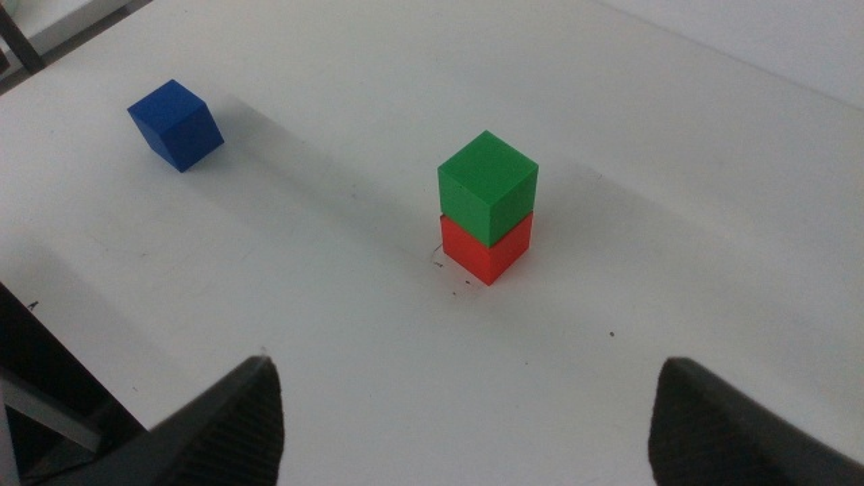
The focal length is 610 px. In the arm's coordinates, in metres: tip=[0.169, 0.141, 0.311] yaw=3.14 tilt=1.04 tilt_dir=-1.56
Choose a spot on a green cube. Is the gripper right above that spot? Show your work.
Green cube: at (488, 176)
Where the gripper would land: below the picture
Error right in the picture: about 0.029 m
Error up in the picture: about 0.247 m
Picture right, in the arm's axes = (cos(yaw), sin(yaw)) = (cos(3.14), sin(3.14)) = (-1.000, 0.002)
Picture up, in the arm's axes = (-sin(yaw), cos(yaw)) = (-0.002, -1.000)
Move = error right * picture right + error up * picture up = 0.029 * (-1.000, 0.002) + 0.247 * (-0.002, -1.000) = (-0.029, -0.247) m
New position = tip + move = (0.169, 0.141) + (-0.029, -0.247) = (0.140, -0.106) m
Length of the move = sqrt((-0.029)^2 + (-0.247)^2) = 0.249 m
Lined up (within 0.02 m)? 0.249 >= 0.02, so no
